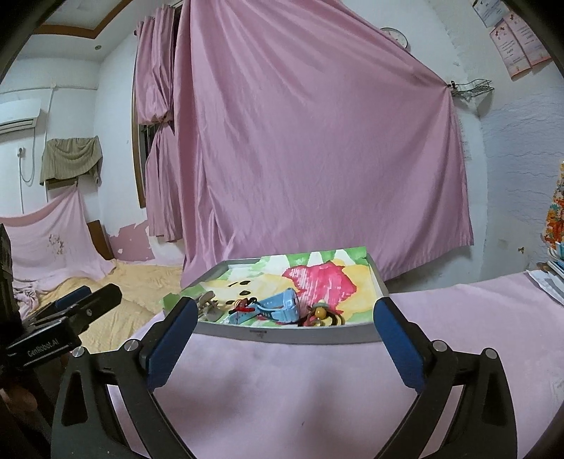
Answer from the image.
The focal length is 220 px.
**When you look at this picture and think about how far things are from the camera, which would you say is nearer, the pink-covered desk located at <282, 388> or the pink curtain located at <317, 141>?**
It's the pink-covered desk.

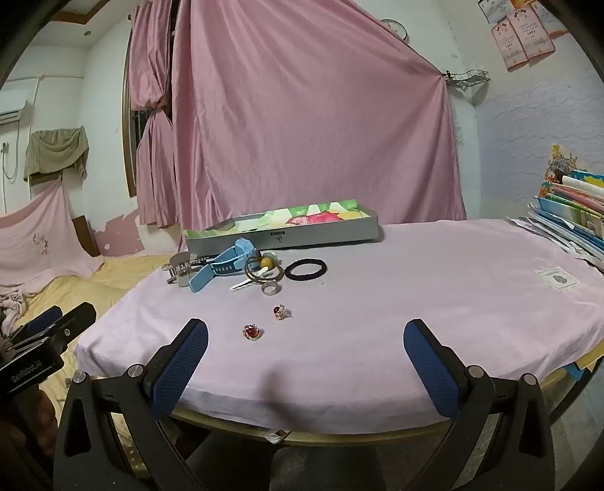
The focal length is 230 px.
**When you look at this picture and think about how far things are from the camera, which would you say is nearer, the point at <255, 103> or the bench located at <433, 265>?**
It's the bench located at <433, 265>.

